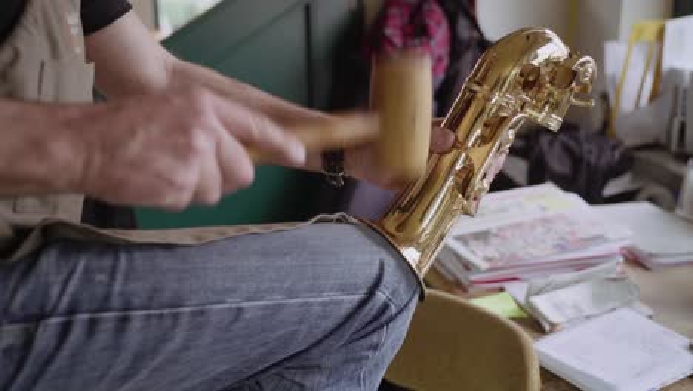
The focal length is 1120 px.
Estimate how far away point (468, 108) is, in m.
1.42
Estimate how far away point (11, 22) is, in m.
1.30
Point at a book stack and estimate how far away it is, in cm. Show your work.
Position in the image: (529, 239)
Endpoints: (439, 255), (630, 230)
Size in pixels = √((630 - 439)² + (255 - 230)²) = 193 px
Real size ≈ 33.3 cm
Depth = focal length · real size / size in pixels = 1120 · 33.3 / 193 = 193.2 cm
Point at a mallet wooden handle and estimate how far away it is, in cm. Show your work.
Position in the image: (329, 134)
Endpoints: (249, 153), (378, 122)
Size in pixels = √((378 - 249)² + (153 - 122)²) = 133 px
Real size ≈ 13.6 cm
Depth = focal length · real size / size in pixels = 1120 · 13.6 / 133 = 114.5 cm
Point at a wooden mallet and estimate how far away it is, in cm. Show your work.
Position in the image: (384, 119)
Endpoints: (256, 163), (431, 92)
Size in pixels = √((431 - 256)² + (163 - 92)²) = 189 px
Real size ≈ 19.8 cm
Depth = focal length · real size / size in pixels = 1120 · 19.8 / 189 = 117.3 cm
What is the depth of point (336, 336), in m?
1.19
